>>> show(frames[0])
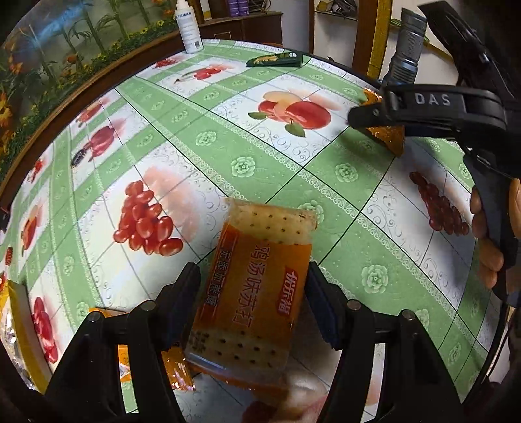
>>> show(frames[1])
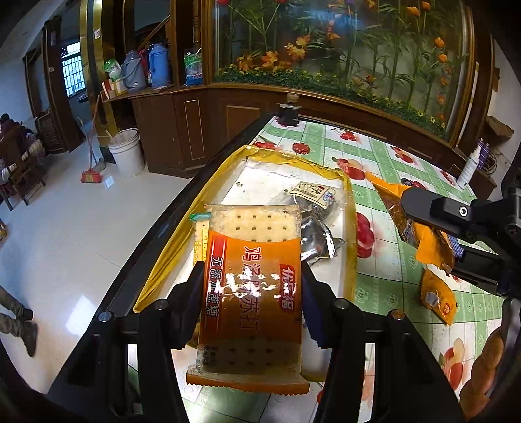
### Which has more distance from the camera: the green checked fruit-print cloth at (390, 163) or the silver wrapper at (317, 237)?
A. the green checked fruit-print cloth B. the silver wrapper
A. the green checked fruit-print cloth

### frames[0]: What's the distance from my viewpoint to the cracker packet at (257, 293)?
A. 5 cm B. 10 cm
B. 10 cm

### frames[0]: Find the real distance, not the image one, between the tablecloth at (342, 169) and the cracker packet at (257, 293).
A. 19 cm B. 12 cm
B. 12 cm

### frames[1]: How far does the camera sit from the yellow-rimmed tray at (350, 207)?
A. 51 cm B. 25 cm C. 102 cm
B. 25 cm

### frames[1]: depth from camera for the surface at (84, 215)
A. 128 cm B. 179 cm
A. 128 cm

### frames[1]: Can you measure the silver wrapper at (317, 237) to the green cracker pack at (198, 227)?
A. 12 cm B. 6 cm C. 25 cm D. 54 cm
A. 12 cm

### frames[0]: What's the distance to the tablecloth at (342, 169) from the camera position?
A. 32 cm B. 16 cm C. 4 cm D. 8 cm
B. 16 cm

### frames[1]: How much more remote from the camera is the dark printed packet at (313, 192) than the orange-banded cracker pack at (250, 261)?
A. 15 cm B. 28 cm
A. 15 cm

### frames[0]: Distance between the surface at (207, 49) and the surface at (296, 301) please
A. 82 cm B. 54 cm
B. 54 cm

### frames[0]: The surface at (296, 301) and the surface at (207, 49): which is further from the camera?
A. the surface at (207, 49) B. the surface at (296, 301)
A. the surface at (207, 49)

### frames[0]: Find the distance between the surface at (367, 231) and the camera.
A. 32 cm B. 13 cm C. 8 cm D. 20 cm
B. 13 cm

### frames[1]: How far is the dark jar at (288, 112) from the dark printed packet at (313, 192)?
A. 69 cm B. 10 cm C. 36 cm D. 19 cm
C. 36 cm

